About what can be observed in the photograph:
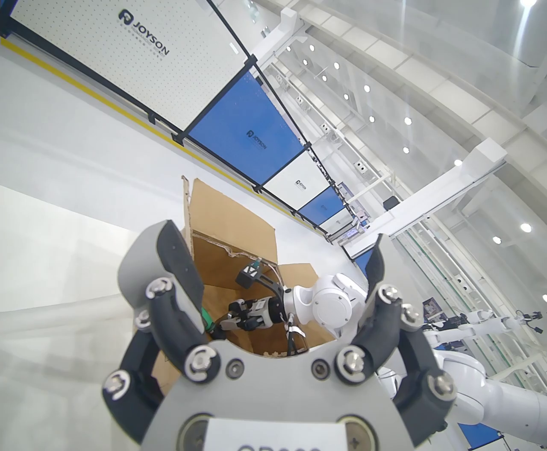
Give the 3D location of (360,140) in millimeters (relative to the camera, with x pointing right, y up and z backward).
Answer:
(2712, 2812, -6640)

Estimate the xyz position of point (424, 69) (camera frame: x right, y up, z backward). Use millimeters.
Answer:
(3592, 3822, -4631)

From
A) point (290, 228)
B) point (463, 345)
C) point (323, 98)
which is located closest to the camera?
point (290, 228)

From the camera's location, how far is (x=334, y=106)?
22.146 feet

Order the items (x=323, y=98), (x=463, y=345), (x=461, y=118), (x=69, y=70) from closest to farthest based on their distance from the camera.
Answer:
(x=69, y=70) < (x=461, y=118) < (x=463, y=345) < (x=323, y=98)

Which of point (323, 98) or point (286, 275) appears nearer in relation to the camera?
point (286, 275)

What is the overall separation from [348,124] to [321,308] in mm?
7633

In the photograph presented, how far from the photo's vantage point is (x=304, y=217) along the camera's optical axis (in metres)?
4.686

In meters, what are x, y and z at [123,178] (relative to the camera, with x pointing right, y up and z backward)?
(-1.012, 0.309, -1.299)

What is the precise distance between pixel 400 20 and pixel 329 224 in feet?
16.233

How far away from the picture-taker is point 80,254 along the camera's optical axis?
35.0 cm

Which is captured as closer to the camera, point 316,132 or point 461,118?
point 461,118

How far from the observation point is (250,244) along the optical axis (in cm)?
52.4

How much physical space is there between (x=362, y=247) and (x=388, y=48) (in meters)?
5.260

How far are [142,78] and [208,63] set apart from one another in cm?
57.4

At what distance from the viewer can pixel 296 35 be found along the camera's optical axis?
5770mm

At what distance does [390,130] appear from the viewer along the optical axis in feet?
20.788

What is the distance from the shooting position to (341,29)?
527.7 centimetres

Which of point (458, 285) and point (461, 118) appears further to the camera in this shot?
point (458, 285)

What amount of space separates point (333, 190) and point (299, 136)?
1.649 m

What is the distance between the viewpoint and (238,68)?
1.895 m

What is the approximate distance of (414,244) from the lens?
21.524 feet

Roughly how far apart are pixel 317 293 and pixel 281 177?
3121mm
